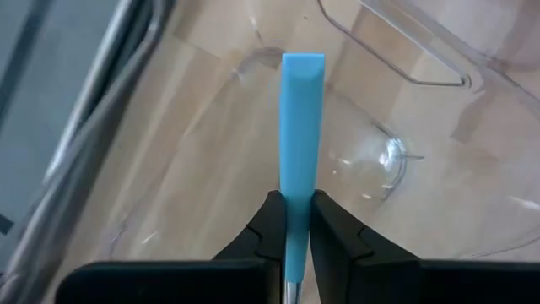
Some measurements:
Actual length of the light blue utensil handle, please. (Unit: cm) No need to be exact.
~8 cm
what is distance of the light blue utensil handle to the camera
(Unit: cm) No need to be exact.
~9 cm
